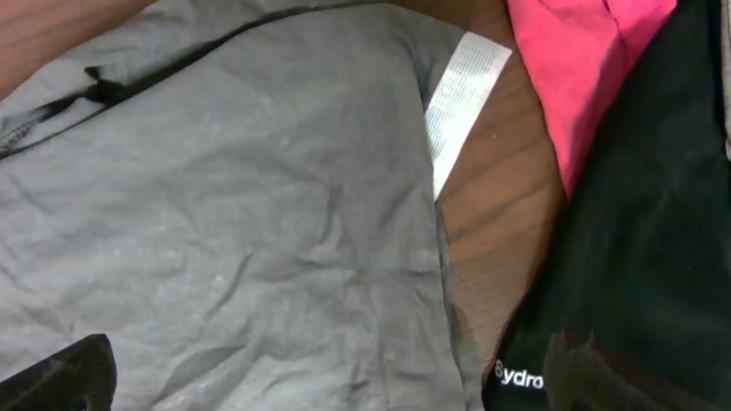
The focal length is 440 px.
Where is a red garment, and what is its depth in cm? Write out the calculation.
Pixel: (589, 12)
Edge pixels: (508, 4), (626, 75)
Size in the image = sqrt((626 - 508)**2 + (75 - 4)**2) = 138 px
Real size ~ 7.4 cm
Distance from the camera = focal length * real size / size in the image = 440 * 7.4 / 138 = 23.6 cm
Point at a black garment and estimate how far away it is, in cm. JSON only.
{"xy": [637, 287], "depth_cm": 23.9}
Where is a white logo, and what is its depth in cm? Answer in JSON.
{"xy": [526, 380], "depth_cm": 25.4}
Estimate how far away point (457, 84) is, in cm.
22.8
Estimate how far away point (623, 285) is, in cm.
24.0
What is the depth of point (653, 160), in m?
0.23
